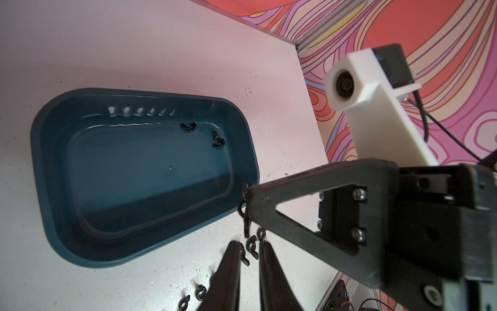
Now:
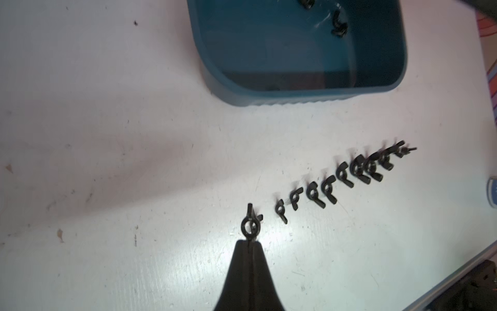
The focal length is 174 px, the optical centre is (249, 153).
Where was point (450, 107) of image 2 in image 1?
hidden
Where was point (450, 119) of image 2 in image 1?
hidden
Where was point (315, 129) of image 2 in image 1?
[202, 231]
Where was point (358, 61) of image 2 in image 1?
[236, 164]
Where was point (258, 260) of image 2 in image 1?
on the gripper
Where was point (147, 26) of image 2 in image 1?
out of view
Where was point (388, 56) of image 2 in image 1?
[252, 167]
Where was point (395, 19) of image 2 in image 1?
[251, 144]
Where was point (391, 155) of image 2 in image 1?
[268, 229]
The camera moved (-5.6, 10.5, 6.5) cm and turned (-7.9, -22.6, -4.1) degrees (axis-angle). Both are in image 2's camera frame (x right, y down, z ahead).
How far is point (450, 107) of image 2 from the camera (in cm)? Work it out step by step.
Same point in image 1: hidden, so can't triangulate
Estimated depth ≈ 34.1 cm
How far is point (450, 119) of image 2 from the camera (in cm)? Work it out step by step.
Same point in image 1: hidden, so can't triangulate
Estimated depth ≈ 33.9 cm
